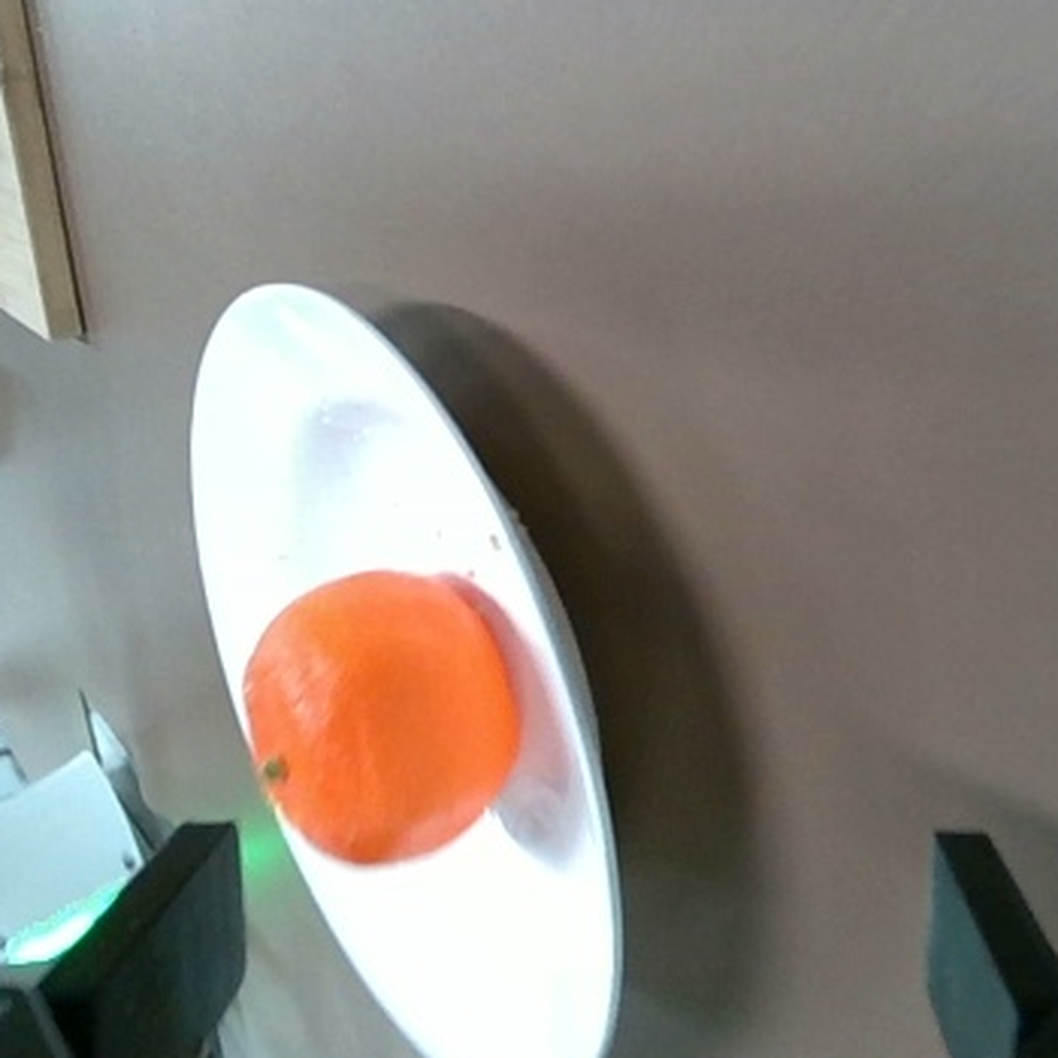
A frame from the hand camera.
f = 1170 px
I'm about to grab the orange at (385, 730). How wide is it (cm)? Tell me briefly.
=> 6.2 centimeters, roughly.
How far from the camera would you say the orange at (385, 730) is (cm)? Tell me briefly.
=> It's about 26.9 centimeters away.
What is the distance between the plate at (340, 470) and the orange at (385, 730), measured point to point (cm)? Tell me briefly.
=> They're about 8.7 centimeters apart.
